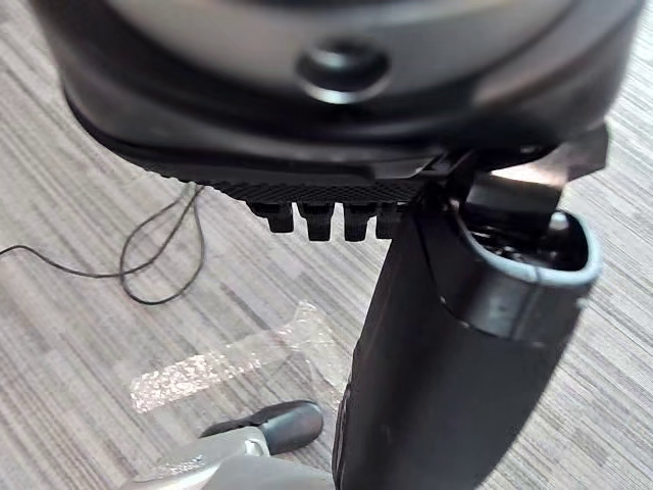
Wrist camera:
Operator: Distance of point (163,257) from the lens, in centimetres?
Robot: About 63.8 centimetres from the camera.
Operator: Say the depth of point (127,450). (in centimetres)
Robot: It's roughly 55.6 centimetres from the lens.
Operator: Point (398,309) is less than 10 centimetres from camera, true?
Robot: yes
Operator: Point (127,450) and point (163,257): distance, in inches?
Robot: Somewhere around 14.4 inches.
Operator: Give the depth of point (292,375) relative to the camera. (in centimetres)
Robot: About 58.5 centimetres from the camera.
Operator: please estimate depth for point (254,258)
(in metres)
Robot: 0.637 metres.
